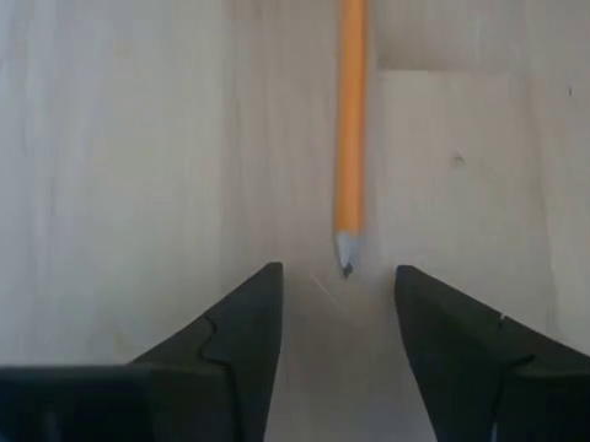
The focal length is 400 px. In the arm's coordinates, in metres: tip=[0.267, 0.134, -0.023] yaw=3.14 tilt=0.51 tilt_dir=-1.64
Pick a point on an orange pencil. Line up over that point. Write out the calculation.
Orange pencil: pixel (349, 215)
Where the gripper would land: (347, 290)
Offset right in the image ~ 0.001 m
Offset up in the image ~ 0.020 m
Image right, in the arm's axes = (cos(yaw), sin(yaw)) = (cos(3.14), sin(3.14)) = (-1.000, 0.002)
Image up, in the arm's axes = (-sin(yaw), cos(yaw)) = (-0.002, -1.000)
Move = offset right * image right + offset up * image up = 0.001 * (-1.000, 0.002) + 0.020 * (-0.002, -1.000) = (-0.001, -0.020) m
Goal = tip + move = (0.267, 0.134) + (-0.001, -0.020) = (0.266, 0.114) m
Distance to move = sqrt((-0.001)**2 + (-0.020)**2) = 0.02002 m
Lined up to begin with (within 0.02 m)? 0.02002 >= 0.02, so no
